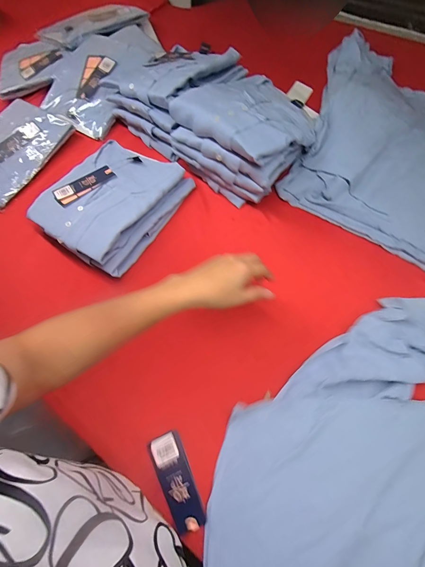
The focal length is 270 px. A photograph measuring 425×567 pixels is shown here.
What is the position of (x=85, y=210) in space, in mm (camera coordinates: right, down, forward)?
(-234, -134, 508)

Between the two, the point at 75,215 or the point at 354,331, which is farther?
the point at 75,215

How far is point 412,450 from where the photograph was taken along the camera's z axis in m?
0.367

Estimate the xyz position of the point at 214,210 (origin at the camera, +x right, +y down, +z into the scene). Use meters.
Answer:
(0.004, -0.148, 0.560)

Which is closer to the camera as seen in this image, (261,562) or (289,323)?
(261,562)

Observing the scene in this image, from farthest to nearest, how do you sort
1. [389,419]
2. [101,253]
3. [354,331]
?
[101,253], [354,331], [389,419]

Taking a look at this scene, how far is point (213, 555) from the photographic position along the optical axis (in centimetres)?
35.0

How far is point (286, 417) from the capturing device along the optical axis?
39.3 cm

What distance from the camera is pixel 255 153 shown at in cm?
43.9

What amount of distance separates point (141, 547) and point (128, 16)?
3.824 feet

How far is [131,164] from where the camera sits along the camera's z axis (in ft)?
1.885

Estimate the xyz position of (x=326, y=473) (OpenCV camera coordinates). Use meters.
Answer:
(0.153, 0.255, 0.368)

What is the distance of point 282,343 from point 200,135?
399mm

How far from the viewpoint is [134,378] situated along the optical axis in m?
0.441

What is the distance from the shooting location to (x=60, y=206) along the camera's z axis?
20.49 inches

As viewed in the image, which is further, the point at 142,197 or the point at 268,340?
the point at 142,197

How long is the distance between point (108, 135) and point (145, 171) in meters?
0.202

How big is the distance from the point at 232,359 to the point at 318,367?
0.136 m

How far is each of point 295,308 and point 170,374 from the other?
0.246 meters

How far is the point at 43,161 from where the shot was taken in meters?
0.629

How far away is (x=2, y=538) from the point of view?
0.179 meters

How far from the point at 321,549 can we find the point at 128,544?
252 mm

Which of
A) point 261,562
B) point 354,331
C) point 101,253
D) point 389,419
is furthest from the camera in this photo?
point 101,253
